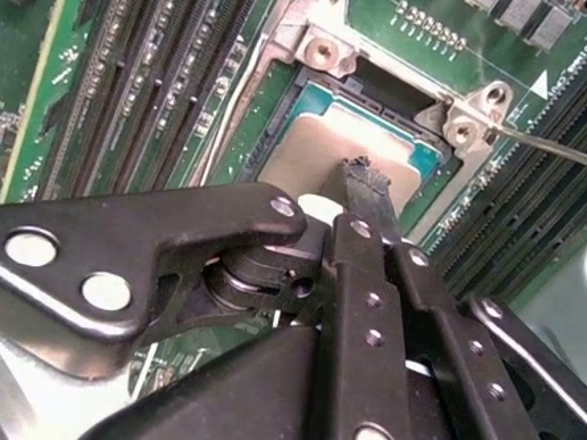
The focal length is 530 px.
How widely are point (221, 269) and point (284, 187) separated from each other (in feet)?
0.169

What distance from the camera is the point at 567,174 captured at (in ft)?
0.530

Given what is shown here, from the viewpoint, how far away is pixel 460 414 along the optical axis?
0.267ft

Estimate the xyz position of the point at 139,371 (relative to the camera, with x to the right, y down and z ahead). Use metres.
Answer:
(-0.060, 0.059, 0.205)

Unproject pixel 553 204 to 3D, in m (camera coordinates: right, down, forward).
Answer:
(0.084, -0.005, 0.165)

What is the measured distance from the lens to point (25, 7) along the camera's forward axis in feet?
0.441

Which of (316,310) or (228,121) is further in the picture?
(228,121)

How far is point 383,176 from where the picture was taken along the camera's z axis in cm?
15.3

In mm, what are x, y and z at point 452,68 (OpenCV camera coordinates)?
(44, -42, 144)

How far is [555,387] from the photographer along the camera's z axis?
10.2 cm

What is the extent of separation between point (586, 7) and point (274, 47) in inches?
3.29

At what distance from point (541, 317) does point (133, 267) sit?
15.9 cm

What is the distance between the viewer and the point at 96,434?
0.056 meters

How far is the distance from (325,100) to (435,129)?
34mm

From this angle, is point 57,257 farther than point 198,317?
No

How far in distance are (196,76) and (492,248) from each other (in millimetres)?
110

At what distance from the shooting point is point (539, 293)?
7.42 inches

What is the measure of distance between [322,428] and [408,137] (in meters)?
0.105

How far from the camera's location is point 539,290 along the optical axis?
189 mm

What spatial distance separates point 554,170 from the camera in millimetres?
159

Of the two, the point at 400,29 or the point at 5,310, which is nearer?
the point at 5,310

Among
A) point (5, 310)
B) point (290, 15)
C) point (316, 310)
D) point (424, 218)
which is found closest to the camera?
point (5, 310)

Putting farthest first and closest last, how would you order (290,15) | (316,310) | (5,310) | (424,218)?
1. (424,218)
2. (290,15)
3. (316,310)
4. (5,310)
